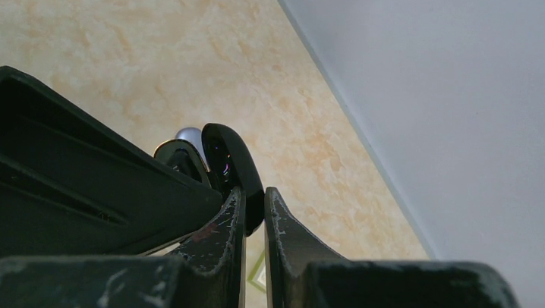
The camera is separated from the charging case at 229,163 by 14.2 centimeters.
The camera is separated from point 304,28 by 67.3 centimeters.
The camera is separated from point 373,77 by 59.7 centimeters.
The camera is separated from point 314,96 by 61.7 centimeters.
